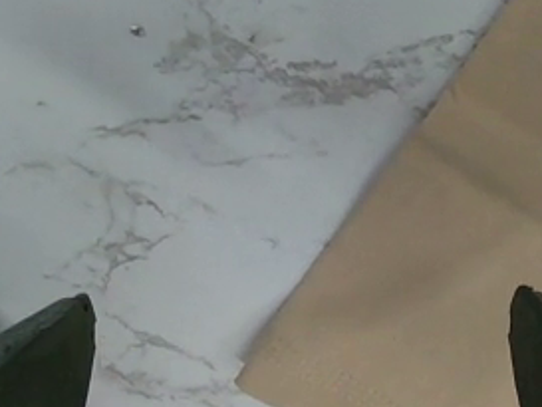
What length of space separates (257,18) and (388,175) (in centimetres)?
4.7

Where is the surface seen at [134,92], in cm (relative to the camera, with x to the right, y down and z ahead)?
(-3.4, -2.8, 19.6)

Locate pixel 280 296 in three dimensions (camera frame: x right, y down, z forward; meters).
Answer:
(0.003, 0.025, 0.212)

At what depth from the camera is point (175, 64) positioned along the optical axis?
18.7 cm

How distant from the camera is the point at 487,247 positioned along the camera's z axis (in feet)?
0.60

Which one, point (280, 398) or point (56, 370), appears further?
point (280, 398)

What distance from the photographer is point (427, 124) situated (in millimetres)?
171

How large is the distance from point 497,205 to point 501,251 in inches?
0.48

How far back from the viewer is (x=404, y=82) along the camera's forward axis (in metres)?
0.17

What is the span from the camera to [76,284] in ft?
0.78

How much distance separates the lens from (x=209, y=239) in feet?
0.69

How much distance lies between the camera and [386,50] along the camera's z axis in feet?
0.55

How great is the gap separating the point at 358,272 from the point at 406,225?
0.02 meters

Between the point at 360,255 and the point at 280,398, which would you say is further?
the point at 280,398

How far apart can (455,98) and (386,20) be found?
0.073ft

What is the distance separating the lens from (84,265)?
233mm

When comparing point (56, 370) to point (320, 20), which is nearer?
point (56, 370)

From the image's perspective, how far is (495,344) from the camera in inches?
7.67

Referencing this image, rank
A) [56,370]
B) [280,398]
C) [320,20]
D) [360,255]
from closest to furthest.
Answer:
[56,370] < [320,20] < [360,255] < [280,398]

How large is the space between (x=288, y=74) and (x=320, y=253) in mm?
48

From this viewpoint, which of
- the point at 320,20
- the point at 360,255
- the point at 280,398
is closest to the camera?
the point at 320,20

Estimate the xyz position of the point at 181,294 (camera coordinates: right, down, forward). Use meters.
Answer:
(-0.025, 0.026, 0.225)
